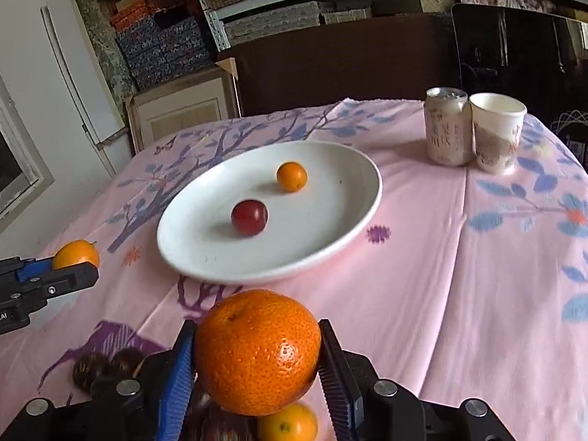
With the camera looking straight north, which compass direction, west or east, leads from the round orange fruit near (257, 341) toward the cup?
east
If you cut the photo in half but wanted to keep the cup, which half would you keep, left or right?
right
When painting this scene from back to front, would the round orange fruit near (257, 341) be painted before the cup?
no
